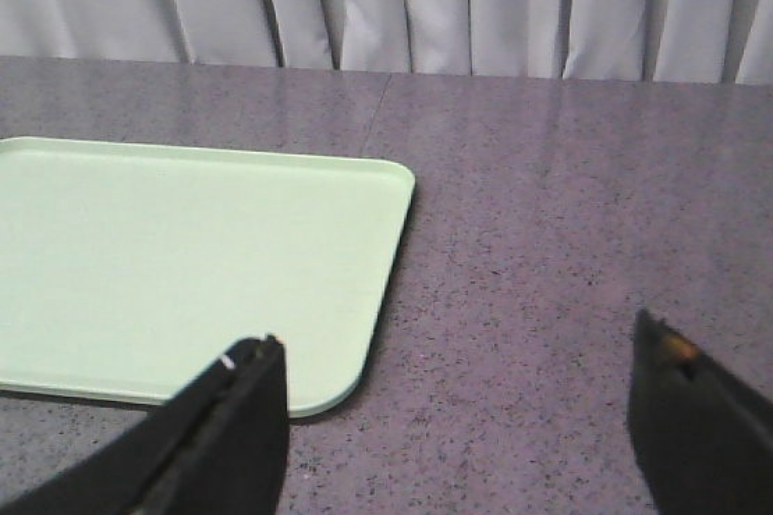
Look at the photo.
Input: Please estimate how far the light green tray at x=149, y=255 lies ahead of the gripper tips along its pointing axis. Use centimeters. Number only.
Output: 33.5
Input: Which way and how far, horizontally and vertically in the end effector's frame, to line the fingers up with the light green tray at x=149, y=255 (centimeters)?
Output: 20.8 to the left, 13.7 down
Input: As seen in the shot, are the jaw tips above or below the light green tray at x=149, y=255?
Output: below
